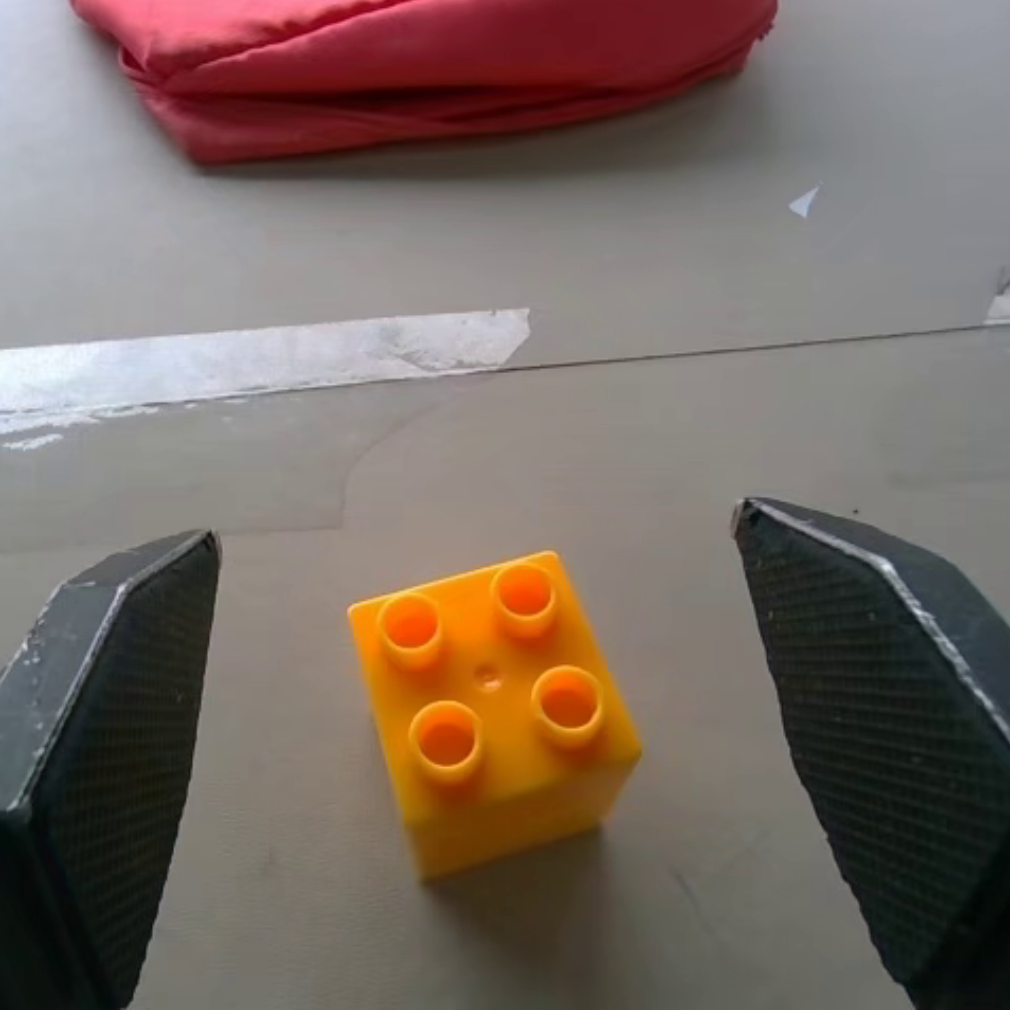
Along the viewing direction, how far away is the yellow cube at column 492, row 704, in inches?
~4.1 in.
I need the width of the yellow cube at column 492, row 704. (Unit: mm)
~29 mm.
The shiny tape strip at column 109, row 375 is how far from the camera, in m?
~0.187 m.
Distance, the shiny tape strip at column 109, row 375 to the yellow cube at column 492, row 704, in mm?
~126 mm.
